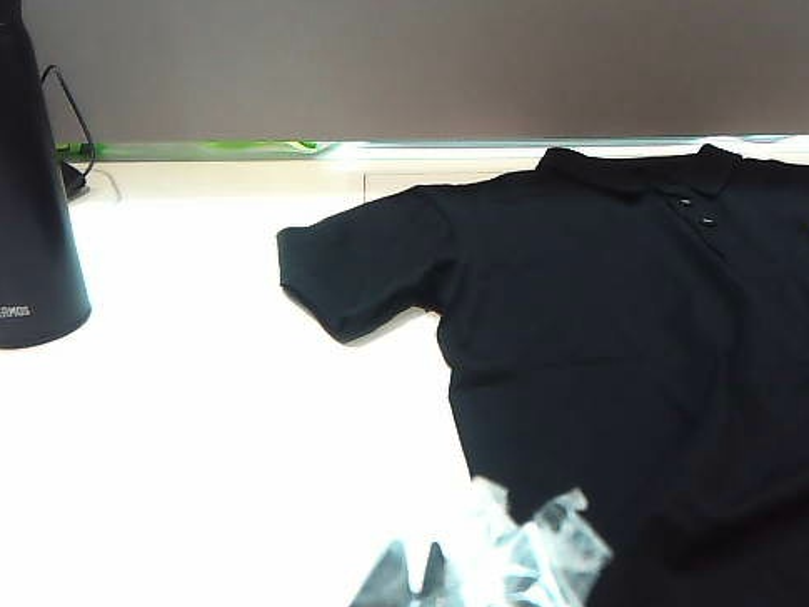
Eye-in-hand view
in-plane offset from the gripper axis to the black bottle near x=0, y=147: Left by 253 mm, then down by 61 mm
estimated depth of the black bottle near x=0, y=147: 402 mm
